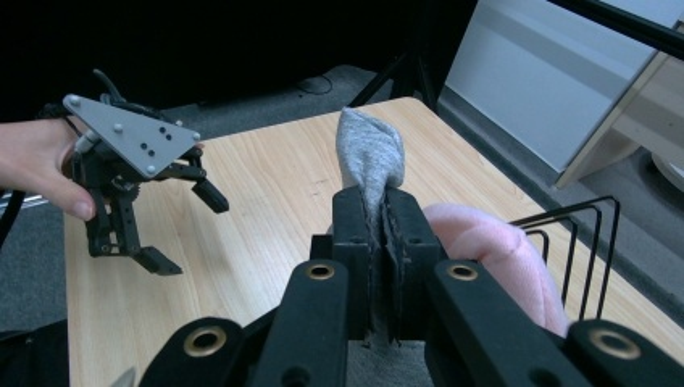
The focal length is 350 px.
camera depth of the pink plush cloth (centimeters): 21.5
